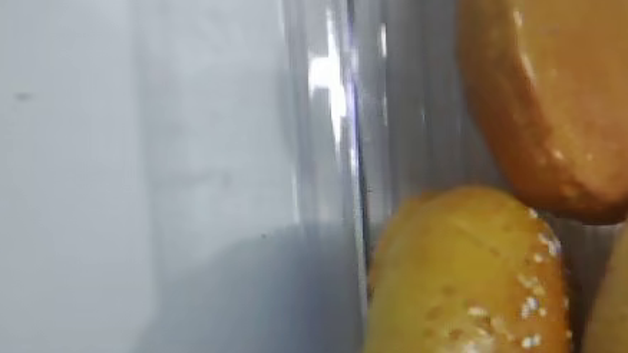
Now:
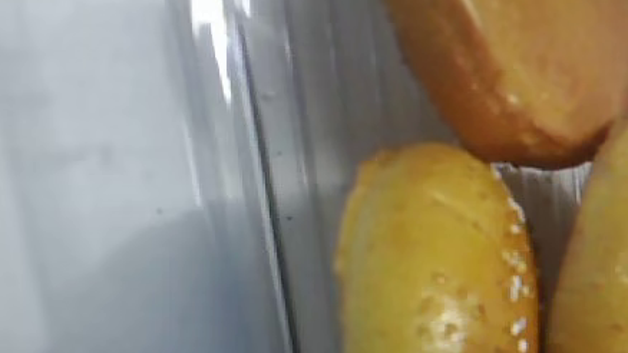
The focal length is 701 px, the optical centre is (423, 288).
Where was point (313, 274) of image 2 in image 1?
hidden
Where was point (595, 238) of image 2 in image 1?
[627, 278]
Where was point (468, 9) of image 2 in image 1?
[527, 76]
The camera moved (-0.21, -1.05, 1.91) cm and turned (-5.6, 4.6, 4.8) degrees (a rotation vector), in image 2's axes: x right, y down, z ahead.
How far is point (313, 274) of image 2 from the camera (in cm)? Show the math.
Same point in image 1: hidden, so can't triangulate
Estimated depth ≈ 17.3 cm
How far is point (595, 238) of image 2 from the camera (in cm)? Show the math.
Same point in image 1: (627, 278)
Lens distortion: small
Without the rotation = (627, 278) rotated by (5.6, -4.6, -4.8) degrees = (564, 196)
Parallax in y = 196 - 238 = -42 px
Pixels from centre = 196 - 288 = -92 px
Depth = (focal length × move down - pixels from centre × move ahead) / parallax = (701 × (-1.05) - (-92) × 1.91) / (-42) = (-736.05 - (-175.72)) / (-42) = -560.33 / (-42) = 13.3 cm
